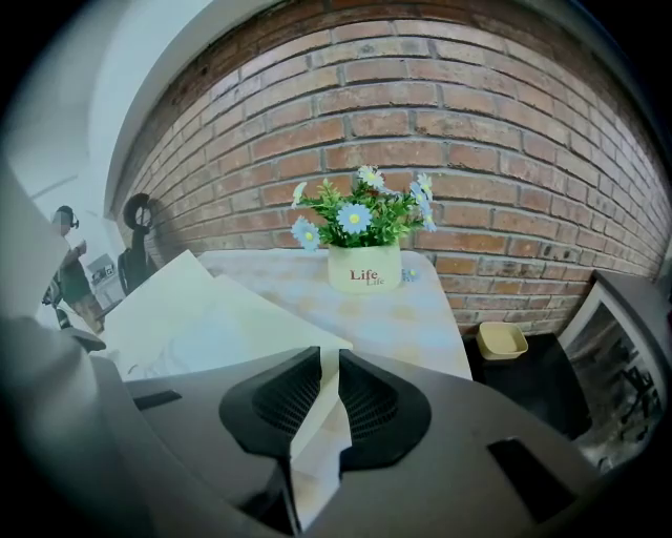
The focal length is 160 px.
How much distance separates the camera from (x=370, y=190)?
0.206 metres

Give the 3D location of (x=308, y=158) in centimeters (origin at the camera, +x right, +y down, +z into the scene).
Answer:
(-5.7, -24.0, 30.0)

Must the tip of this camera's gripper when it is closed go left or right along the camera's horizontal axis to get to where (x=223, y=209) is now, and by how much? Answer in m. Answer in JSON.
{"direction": "left", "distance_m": 0.345}

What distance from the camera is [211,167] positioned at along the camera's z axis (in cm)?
36.0

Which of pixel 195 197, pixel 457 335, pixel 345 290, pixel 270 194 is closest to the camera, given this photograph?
pixel 457 335

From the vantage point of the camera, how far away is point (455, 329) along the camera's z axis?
6.61 inches

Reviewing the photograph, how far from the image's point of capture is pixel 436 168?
24.6 cm

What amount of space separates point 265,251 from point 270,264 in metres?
0.092

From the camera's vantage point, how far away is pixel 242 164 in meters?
0.338

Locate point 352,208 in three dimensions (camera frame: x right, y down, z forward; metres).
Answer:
(0.019, -0.066, 0.165)

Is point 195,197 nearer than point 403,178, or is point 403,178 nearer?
point 403,178

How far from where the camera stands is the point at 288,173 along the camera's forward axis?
1.075ft

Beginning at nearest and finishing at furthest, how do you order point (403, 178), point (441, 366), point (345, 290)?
point (441, 366) → point (345, 290) → point (403, 178)

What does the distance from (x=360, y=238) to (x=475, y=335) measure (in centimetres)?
55.1

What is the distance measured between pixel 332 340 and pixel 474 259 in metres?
0.391

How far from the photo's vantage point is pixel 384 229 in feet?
0.631

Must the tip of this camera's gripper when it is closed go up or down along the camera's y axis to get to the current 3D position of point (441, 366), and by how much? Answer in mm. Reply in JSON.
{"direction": "down", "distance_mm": 51}

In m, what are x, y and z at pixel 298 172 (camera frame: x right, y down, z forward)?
(-0.080, -0.217, 0.322)

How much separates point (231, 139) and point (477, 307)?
0.823 metres

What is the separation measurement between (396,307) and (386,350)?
0.070m

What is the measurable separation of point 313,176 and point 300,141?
82 millimetres

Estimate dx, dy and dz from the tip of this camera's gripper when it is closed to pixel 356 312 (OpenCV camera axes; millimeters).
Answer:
(38, 8, 111)

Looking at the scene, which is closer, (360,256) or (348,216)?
(348,216)

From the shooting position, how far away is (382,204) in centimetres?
18.3

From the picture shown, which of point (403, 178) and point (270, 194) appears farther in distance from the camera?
point (270, 194)

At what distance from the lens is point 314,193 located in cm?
33.9

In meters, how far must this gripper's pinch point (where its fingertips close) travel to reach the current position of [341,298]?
0.140
